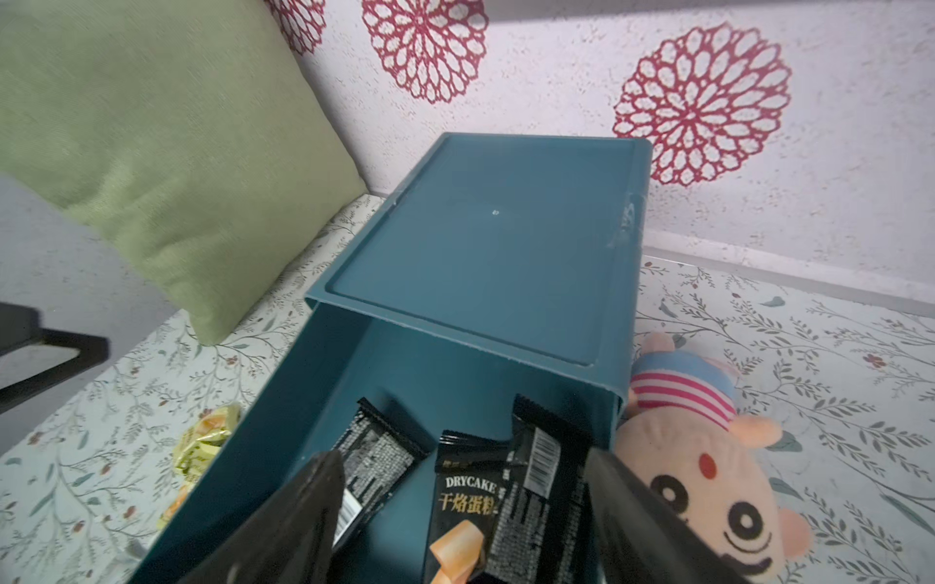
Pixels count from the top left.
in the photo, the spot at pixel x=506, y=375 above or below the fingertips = above
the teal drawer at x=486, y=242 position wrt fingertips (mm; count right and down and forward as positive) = (+14, -14, +147)
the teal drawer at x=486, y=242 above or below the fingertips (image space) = above
